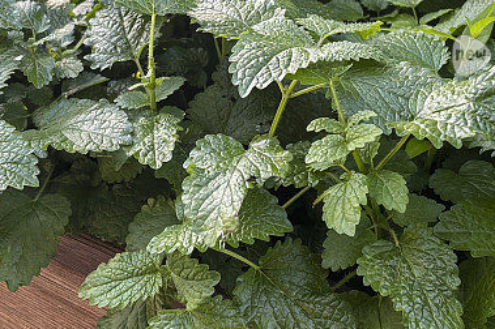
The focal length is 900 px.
The real-world width of the green stem at (152, 67) is close to 3 mm.
In camera coordinates, the green stem at (152, 67) has a depth of 437 mm.
